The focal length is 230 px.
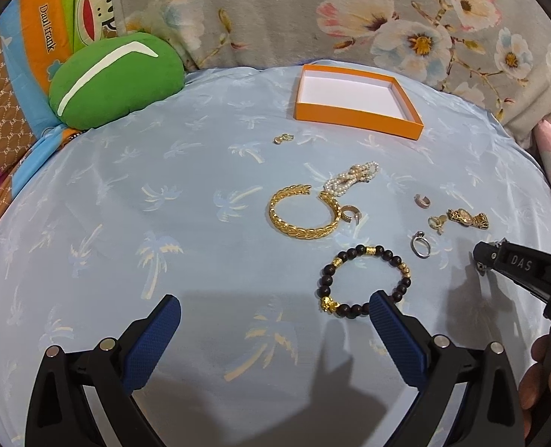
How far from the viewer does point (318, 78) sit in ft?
1.433

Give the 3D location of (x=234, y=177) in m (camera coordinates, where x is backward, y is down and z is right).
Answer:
(-0.227, -0.047, -0.041)

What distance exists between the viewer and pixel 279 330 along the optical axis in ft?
0.421

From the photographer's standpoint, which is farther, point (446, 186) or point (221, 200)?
point (446, 186)

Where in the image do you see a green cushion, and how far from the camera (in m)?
(112, 78), 0.337 m

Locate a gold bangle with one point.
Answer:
(305, 217)

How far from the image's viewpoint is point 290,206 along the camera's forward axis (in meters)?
0.199

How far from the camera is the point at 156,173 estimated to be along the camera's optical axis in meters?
0.234

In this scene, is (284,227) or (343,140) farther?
(343,140)

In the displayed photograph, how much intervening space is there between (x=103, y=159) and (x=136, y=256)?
21.3 centimetres

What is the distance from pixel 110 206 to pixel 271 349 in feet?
0.679

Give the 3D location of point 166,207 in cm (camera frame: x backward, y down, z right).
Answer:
(-19.7, -1.5, -10.1)

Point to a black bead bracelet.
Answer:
(363,279)

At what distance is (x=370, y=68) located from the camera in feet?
1.424

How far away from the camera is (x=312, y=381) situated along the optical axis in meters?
0.107

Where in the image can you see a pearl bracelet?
(352, 178)

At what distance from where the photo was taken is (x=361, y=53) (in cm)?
42.8

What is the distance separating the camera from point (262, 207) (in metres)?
0.198

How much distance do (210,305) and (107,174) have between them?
0.230m

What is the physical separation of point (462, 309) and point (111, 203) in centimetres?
34.1

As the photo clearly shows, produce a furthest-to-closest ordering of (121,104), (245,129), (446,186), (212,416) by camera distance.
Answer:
(121,104) → (245,129) → (446,186) → (212,416)
